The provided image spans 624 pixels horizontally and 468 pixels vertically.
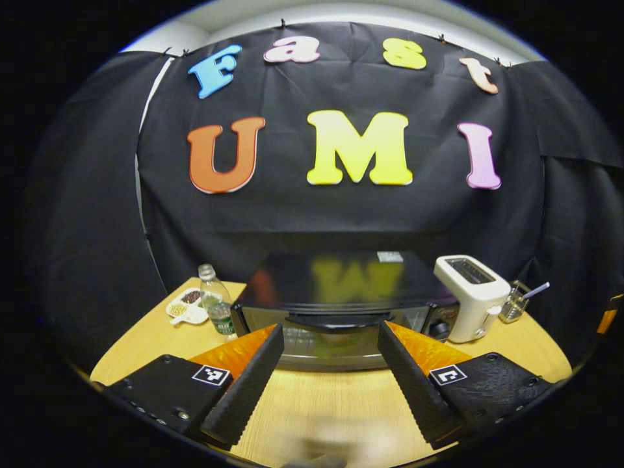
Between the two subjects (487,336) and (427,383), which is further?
(487,336)

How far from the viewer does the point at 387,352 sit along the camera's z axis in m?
0.109

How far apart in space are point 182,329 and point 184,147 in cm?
67.8

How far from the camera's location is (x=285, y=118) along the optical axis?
0.576 metres

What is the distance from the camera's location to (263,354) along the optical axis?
0.098 m

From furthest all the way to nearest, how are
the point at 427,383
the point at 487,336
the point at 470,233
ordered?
the point at 470,233 → the point at 487,336 → the point at 427,383

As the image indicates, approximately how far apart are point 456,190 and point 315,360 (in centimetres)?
68.7

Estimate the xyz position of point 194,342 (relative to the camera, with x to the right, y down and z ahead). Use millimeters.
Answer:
(-276, 272, 351)

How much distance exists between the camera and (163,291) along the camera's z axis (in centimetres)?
70.7

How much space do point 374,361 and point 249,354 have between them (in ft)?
0.902

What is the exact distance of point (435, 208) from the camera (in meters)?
0.582

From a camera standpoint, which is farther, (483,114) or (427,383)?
(483,114)

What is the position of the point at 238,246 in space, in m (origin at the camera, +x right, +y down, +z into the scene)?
(-0.251, 0.047, 0.678)

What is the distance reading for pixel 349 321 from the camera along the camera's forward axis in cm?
22.0

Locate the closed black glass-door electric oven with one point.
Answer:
(346, 314)

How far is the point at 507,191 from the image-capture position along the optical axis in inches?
20.03

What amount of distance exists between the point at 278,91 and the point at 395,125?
1.375 feet

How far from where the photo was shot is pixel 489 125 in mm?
466
